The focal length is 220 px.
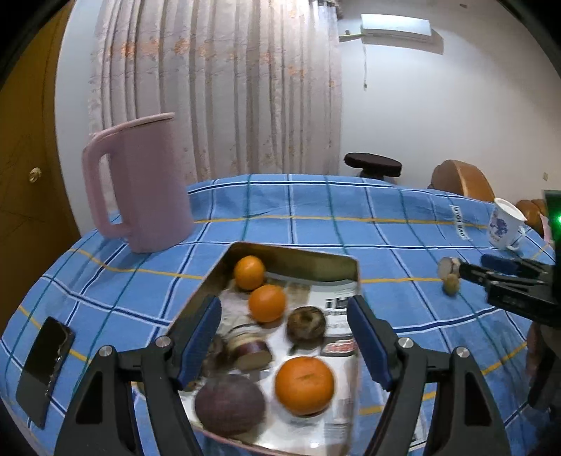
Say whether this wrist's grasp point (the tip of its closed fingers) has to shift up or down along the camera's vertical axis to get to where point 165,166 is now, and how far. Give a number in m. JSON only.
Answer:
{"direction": "up", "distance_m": 0.149}

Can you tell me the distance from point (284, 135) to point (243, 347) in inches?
63.38

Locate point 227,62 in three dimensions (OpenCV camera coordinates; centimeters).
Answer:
(-30.6, -99.2, 85.8)

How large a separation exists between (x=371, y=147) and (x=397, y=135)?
373 millimetres

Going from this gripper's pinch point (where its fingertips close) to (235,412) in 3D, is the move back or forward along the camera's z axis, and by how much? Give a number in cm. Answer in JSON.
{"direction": "back", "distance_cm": 3.5}

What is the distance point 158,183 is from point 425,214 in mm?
497

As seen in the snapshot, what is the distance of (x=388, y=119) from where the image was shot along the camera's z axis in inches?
78.73

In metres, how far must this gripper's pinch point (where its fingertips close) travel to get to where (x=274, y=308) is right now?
0.07

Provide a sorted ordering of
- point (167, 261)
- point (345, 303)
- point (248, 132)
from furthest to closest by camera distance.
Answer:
point (248, 132)
point (167, 261)
point (345, 303)

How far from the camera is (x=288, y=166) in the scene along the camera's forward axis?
168.0 cm

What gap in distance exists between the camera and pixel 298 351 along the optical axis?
0.586 feet

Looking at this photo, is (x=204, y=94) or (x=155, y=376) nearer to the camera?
(x=155, y=376)

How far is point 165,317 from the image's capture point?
20.3 cm

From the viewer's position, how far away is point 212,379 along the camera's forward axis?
0.383 ft

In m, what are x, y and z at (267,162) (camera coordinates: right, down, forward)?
(-0.105, -0.531, 1.379)

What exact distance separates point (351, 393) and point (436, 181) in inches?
83.50

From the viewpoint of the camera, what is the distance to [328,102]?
75.03 inches

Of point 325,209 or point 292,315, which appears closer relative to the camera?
point 292,315

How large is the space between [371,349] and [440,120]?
2722mm

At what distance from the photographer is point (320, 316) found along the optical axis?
186 millimetres

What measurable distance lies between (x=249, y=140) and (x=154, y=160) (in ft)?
3.79

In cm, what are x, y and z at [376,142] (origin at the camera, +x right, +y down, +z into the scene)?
(111.8, -118.4, 221.9)

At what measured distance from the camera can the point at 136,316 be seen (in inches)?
7.75

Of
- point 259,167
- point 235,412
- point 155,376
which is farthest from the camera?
point 259,167

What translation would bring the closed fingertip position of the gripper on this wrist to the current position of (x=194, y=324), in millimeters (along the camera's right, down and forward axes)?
(-39, 2, -46)

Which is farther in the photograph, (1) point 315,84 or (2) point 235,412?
(1) point 315,84

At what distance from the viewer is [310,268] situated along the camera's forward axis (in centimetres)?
24.8
